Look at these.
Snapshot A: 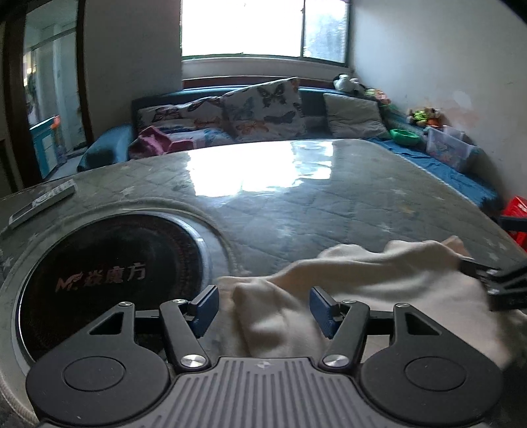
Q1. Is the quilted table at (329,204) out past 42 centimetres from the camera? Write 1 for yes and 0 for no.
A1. 0

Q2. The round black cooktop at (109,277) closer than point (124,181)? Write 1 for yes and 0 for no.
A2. 1

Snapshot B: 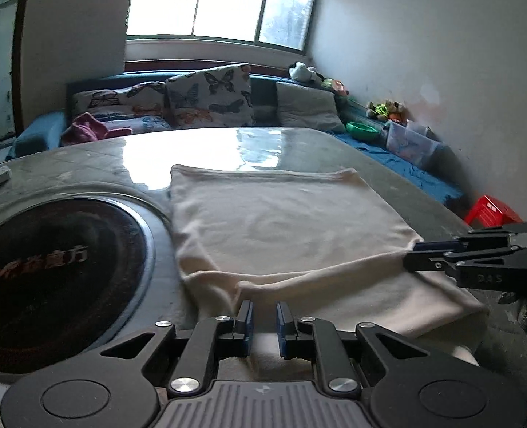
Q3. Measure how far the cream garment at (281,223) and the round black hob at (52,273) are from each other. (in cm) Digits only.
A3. 23.7

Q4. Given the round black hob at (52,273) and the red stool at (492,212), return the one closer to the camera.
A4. round black hob

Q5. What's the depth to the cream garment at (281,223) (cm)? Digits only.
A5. 28.8

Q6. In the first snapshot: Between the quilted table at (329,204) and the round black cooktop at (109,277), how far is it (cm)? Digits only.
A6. 29.2

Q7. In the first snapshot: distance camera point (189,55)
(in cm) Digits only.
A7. 201.8

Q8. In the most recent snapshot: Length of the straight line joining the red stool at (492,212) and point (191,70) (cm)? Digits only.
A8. 240.0

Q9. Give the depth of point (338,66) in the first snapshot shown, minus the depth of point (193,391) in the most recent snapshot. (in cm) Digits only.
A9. 242.0

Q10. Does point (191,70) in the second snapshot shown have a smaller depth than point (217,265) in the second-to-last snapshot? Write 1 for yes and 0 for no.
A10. 0

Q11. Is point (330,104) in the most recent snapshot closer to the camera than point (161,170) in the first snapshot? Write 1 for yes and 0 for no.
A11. 0

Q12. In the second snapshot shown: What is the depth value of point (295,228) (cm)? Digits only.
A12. 28.5

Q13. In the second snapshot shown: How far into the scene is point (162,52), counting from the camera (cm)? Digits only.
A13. 208.4

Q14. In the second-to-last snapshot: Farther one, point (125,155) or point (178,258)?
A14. point (125,155)

